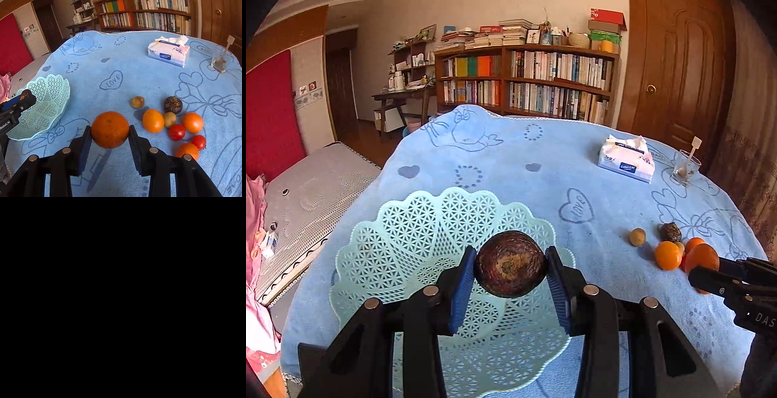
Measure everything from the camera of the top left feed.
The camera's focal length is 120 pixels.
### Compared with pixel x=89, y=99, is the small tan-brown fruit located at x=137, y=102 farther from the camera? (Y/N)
N

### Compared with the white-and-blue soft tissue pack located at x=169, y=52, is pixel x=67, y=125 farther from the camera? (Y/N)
N

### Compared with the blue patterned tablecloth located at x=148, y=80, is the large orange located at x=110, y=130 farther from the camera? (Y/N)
N

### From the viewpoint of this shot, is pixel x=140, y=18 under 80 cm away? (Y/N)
N

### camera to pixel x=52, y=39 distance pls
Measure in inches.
163.4 in

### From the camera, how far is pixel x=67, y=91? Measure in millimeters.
255 mm

